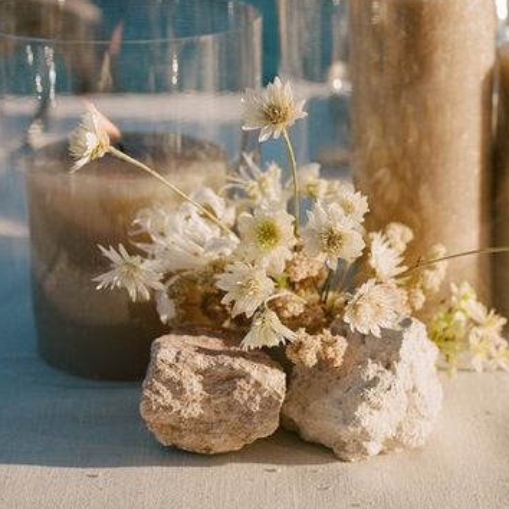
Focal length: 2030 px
Question: What would you say the width of the rough textured stone located at (370, 396) is? Round it. Reply in plain English.
Answer: Looks like 8cm.

Question: What is the distance between the camera and the clear glass vase located at (479, 79)? Round it. Reply in plain English.
Answer: Somewhere near 107cm.

Question: Kindly provide the distance between the beige pillar candle located at (426, 109) and the rough textured stone located at (370, 396). Round it. Reply in plain English.
Answer: 18cm or so.

Question: Estimate how far from the lens the rough textured stone located at (370, 396) is. Round it. Reply in plain English.
Answer: Close to 95cm.

